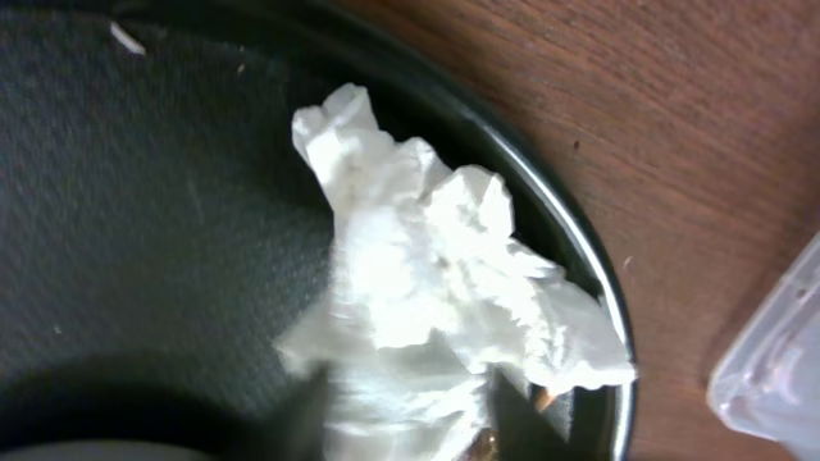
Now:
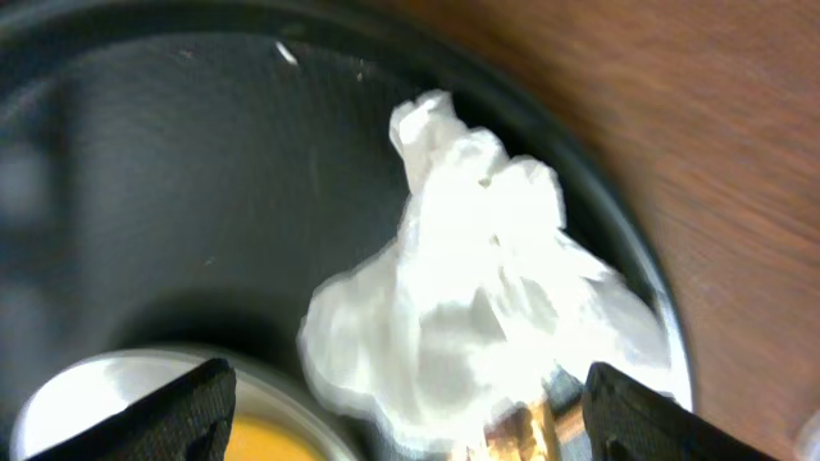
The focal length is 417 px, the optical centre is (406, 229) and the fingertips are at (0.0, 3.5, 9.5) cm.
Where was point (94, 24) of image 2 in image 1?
out of view
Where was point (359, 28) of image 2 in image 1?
[231, 2]
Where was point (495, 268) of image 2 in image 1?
[445, 292]
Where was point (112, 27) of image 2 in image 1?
out of view
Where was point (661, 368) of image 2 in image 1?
[620, 360]
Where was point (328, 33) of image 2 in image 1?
[185, 10]
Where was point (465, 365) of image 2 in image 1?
[433, 414]
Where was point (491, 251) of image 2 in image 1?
[439, 276]
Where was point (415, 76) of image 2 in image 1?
[317, 64]
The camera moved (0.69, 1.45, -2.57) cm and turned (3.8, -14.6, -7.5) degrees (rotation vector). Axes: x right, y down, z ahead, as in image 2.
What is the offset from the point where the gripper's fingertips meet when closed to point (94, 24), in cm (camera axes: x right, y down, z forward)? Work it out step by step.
In image 1: out of view, so can't triangulate
Estimated depth ~ 13.8 cm
Right of the camera ~ -10.5 cm
Down from the camera ~ -6.8 cm
From the fingertips = (right, down, depth) - fingertips = (-10.5, -6.8, 13.8) - (0.0, 3.5, 9.5) = (-10.5, -10.3, 4.3) cm
Would closing now pinch that exact spot? no
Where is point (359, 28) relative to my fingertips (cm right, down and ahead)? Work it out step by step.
In image 1: (231, 2)
Lens distortion: small
Corrected for the turn = (231, 2) rotated by (-3.8, 14.6, 7.5) degrees = (375, 37)
Parallax in x = 375 - 359 = 16 px
Pixels from centre = 375 - 406 = -31 px
Depth = (focal length * move right - pixels from centre * move ahead) / parallax = (417 * 0.69 - (-31) * (-2.57)) / 16 = (287.73 - 79.67) / 16 = 208.06 / 16 = 13.0 cm
Right of the camera = (x - centre x) * depth / focal length = (359 - 406) * 13.0 / 417 = -1.5 cm
Down from the camera = (y - centre y) * depth / focal length = (28 - 229) * 13.0 / 417 = -6.3 cm
From the fingertips = (right, down, depth) - fingertips = (-1.5, -6.3, 13.0) - (0.0, 3.5, 9.5) = (-1.5, -9.8, 3.5) cm
Would closing now pinch that exact spot? no
